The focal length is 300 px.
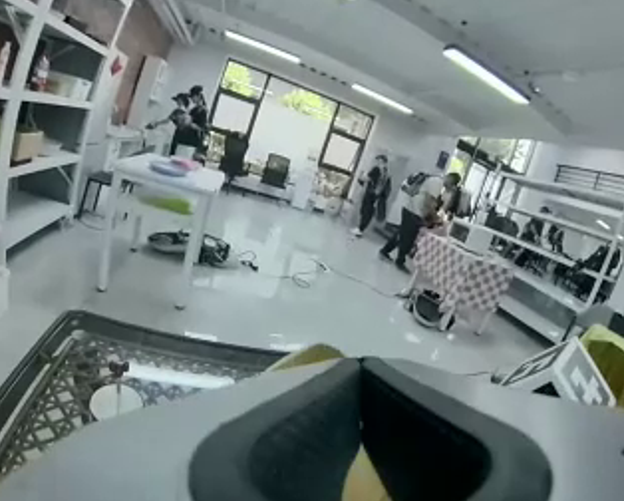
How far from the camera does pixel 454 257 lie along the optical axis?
103.03 inches

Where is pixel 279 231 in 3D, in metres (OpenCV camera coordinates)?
(-0.457, -0.257, 4.166)

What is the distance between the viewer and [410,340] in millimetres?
2368

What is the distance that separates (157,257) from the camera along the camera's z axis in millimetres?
2370

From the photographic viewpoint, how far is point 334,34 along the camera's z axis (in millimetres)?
3538

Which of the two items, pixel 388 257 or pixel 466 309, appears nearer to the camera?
pixel 466 309

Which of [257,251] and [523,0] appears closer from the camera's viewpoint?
[523,0]

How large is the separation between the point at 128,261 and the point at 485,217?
4477 millimetres

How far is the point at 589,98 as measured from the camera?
2270mm

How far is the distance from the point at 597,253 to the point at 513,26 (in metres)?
2.456

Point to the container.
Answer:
(307,356)

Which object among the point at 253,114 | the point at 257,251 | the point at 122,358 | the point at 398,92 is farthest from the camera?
the point at 253,114

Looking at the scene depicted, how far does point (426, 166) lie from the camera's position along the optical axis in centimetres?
463.0

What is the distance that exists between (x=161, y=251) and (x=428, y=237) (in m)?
2.624

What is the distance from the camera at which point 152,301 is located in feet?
6.050

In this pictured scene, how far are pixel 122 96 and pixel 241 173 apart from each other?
87.51 inches

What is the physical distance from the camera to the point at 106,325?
62.0 centimetres

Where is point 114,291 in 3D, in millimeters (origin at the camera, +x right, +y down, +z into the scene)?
(-1256, 278, 1786)
